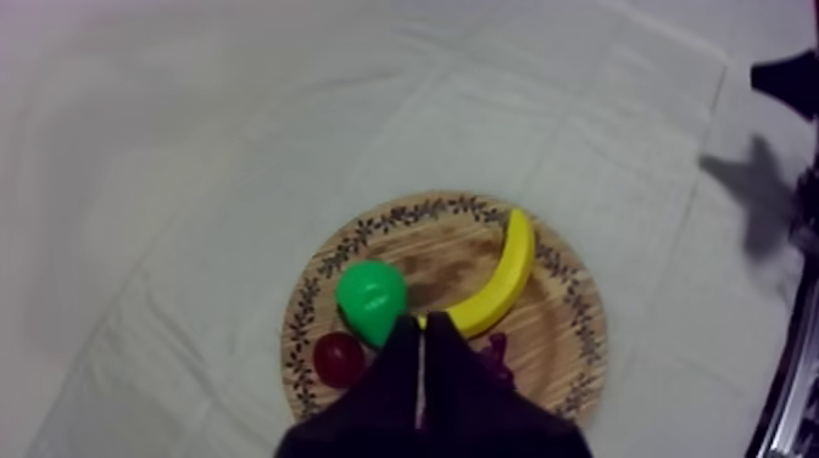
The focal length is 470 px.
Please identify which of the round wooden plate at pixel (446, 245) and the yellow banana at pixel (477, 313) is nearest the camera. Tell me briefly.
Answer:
the yellow banana
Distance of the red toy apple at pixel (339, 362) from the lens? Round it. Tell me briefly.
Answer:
Looks like 43 cm.
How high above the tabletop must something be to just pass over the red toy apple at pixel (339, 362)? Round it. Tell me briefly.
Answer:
It reaches 5 cm.
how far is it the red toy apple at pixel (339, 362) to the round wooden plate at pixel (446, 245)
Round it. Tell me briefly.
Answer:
Close to 17 cm.
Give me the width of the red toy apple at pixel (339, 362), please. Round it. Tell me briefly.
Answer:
Probably around 5 cm.
